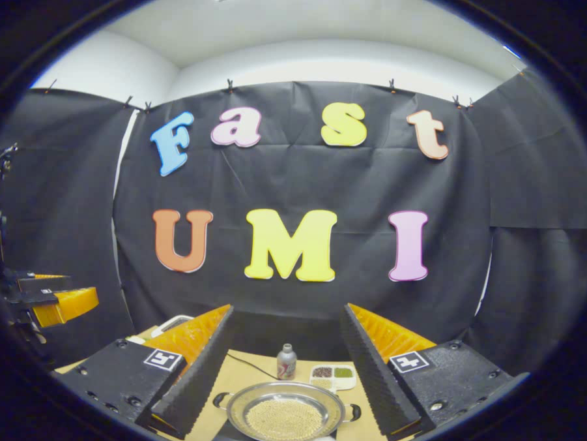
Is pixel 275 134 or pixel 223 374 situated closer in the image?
pixel 223 374

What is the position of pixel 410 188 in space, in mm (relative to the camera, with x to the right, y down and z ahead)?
(496, -157, 790)

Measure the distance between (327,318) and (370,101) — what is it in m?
1.20

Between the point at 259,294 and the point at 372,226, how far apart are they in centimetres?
54.4

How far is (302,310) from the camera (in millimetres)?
762

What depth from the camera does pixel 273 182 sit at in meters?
0.85

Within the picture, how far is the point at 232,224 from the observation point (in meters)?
0.84

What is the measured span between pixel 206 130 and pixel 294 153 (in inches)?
19.39

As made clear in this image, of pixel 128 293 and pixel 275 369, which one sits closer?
pixel 275 369

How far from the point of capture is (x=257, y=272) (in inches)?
31.47

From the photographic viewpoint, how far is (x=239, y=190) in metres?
0.86

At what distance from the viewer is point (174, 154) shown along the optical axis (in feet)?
2.98

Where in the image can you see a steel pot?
(286, 415)

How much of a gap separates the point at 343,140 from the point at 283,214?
0.47 meters

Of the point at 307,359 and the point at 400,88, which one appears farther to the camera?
the point at 400,88

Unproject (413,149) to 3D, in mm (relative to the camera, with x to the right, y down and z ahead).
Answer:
(559, -383, 814)

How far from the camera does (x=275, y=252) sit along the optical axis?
0.81 meters

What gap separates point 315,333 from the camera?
74.3 cm
